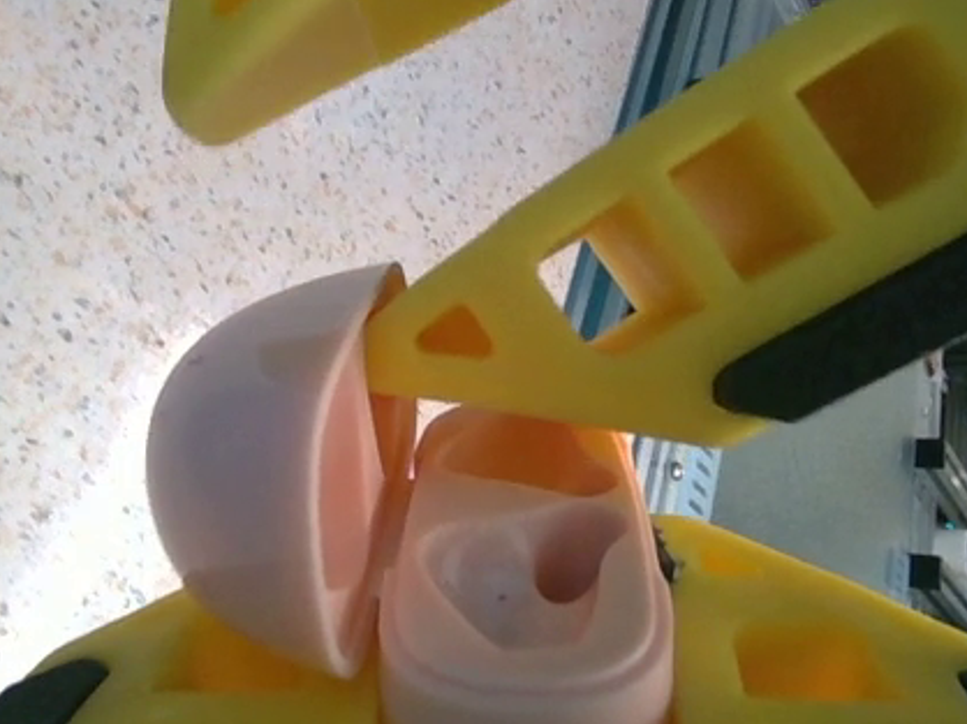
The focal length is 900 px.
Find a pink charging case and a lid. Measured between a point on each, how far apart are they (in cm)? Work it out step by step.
Pink charging case: pixel (521, 611), depth ≈ 6.5 cm
Lid: pixel (264, 459), depth ≈ 5.6 cm
Difference across the image ≈ 2.1 cm
Depth difference = 6.5 - 5.6 = 0.9 cm
Straight-line distance = sqrt(difference across the image^2 + depth difference^2) = sqrt(2.1^2 + 0.9^2) = 2.3 cm
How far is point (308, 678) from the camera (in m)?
0.061
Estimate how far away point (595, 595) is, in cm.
6.4
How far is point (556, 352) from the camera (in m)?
0.072
